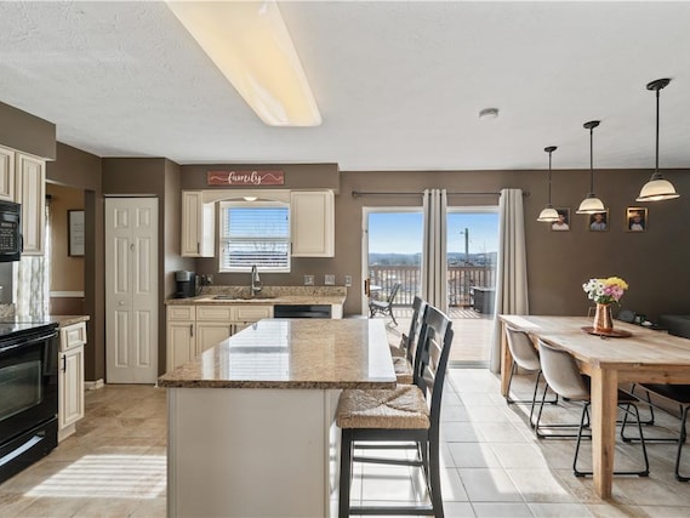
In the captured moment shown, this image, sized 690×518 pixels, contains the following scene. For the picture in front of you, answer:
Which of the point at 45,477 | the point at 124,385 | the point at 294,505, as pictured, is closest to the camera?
the point at 294,505

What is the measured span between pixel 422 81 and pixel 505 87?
54 cm

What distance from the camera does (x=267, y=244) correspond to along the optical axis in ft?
14.8

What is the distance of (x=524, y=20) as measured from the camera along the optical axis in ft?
5.16

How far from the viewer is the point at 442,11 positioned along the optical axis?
1.53 m

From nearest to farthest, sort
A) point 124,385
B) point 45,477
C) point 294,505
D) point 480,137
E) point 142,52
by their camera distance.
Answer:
point 294,505
point 142,52
point 45,477
point 480,137
point 124,385

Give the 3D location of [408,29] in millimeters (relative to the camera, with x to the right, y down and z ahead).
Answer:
(298, -1075, 1659)

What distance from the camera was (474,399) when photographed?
3.42 metres

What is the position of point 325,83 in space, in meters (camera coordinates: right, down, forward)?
(-0.12, -1.08, 2.18)

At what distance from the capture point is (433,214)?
4233mm

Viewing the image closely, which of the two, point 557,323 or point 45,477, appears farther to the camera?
point 557,323

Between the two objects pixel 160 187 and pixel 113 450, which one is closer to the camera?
pixel 113 450

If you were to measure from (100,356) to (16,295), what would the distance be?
37.1 inches

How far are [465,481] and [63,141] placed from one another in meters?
4.34

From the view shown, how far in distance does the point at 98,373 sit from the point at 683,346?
5191mm

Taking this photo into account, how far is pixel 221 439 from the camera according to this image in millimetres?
1428

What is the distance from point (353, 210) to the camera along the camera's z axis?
4.43m

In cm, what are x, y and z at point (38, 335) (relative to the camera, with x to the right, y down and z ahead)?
(-204, 51, 245)

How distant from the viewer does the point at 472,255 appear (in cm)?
445

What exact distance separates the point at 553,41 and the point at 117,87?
2.55 meters

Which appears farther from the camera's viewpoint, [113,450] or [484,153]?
[484,153]

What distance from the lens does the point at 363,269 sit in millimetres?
4447

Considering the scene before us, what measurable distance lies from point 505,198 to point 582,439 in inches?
102
